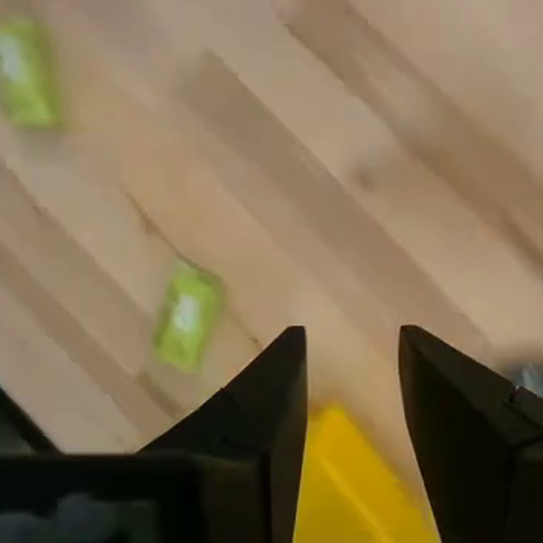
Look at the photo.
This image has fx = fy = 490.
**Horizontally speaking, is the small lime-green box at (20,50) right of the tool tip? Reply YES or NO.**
NO

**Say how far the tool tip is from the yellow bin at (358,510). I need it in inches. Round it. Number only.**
6

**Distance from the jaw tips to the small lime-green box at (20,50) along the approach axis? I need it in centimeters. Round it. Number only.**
18

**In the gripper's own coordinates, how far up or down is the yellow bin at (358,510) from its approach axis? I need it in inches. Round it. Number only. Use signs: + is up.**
-5

